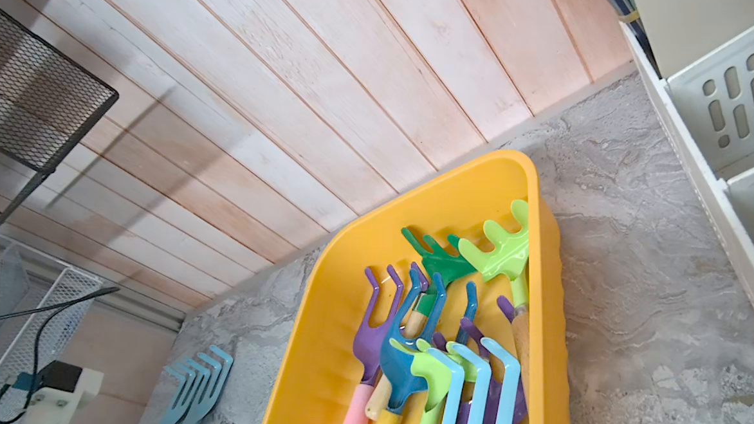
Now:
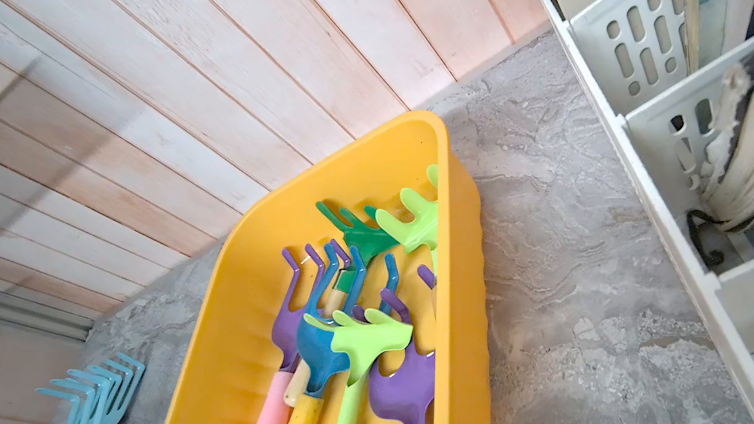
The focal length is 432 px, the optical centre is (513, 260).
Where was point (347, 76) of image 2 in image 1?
[432, 108]
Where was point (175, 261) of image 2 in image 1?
[260, 266]
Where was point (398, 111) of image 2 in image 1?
[476, 142]
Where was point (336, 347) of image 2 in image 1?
[415, 370]
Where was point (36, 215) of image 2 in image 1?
[152, 219]
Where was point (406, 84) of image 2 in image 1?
[485, 118]
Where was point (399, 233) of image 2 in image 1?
[477, 262]
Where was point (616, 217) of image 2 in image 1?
[699, 267]
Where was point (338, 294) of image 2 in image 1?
[418, 317]
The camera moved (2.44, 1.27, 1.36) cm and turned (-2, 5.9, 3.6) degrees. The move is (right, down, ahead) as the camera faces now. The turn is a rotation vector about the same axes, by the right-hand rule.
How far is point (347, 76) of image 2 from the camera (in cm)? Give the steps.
Match in image 1: (432, 108)
Lens distortion: small, but non-square pixels can throw off triangulation
Estimated depth ≈ 46.0 cm
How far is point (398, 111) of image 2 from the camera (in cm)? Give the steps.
Match in image 1: (476, 142)
Lens distortion: small, but non-square pixels can throw off triangulation
Estimated depth ≈ 49.4 cm
